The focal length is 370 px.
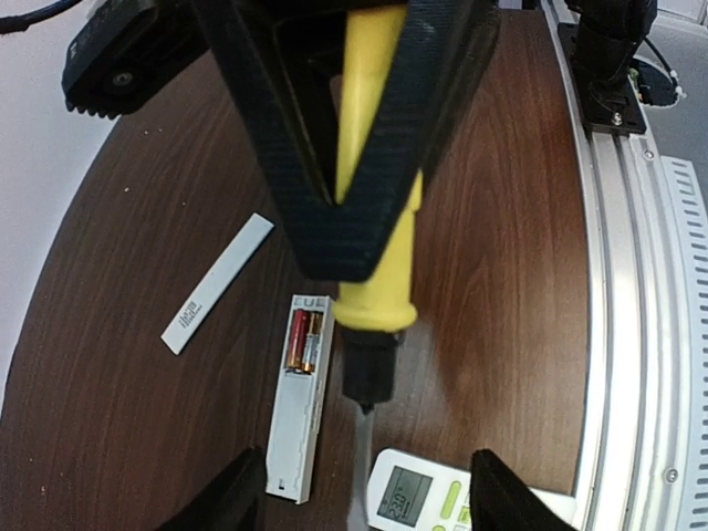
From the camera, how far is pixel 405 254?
80mm

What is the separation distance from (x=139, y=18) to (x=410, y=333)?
24.5cm

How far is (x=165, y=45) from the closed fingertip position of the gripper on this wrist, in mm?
147

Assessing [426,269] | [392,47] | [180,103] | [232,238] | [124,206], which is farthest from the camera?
[180,103]

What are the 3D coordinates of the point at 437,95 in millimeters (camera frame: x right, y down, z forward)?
(14, -33, 63)

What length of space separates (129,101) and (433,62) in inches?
4.69

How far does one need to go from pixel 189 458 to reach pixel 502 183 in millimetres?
357

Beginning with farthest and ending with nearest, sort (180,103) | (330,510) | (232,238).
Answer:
1. (180,103)
2. (232,238)
3. (330,510)

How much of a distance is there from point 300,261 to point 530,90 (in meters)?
0.37

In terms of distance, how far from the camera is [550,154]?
0.30 m

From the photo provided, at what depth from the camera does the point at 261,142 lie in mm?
74

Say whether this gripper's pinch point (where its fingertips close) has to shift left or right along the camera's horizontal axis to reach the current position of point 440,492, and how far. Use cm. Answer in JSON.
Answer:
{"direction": "right", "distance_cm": 4.7}

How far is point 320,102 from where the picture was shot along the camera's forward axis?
8.8 cm

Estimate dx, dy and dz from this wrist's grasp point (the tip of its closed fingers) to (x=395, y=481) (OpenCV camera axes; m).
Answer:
(0.019, 0.080, 0.122)

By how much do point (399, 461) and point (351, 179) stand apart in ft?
0.67

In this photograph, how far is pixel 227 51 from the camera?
66 millimetres

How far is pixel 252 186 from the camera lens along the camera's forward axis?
14.41 inches

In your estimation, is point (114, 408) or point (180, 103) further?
point (180, 103)

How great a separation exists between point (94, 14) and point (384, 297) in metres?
0.12

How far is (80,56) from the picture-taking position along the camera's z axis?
8.1 centimetres

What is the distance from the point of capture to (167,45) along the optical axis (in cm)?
9.7

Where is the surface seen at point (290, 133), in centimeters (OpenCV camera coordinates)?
(-1.5, -2.9, 7.2)

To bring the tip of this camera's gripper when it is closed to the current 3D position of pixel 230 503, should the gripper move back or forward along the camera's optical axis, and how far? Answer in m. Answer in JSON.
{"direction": "back", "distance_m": 0.025}

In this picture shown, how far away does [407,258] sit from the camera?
0.264 ft

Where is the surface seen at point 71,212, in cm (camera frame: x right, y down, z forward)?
(-47.0, -10.1, 46.6)

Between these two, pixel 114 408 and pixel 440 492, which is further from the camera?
pixel 114 408

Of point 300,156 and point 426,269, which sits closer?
point 300,156
